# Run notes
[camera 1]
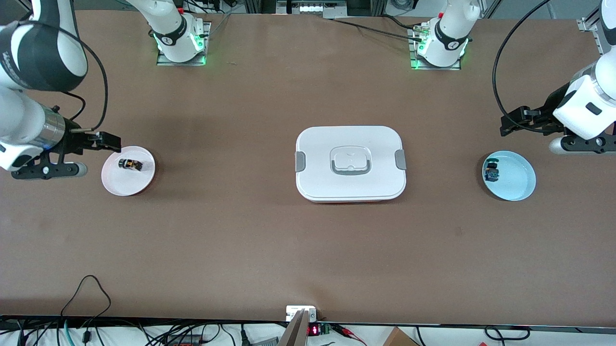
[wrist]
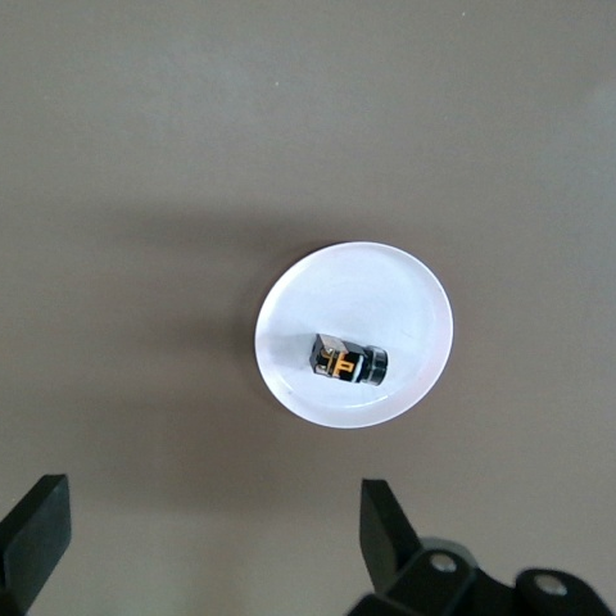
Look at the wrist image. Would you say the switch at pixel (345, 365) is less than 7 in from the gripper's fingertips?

no

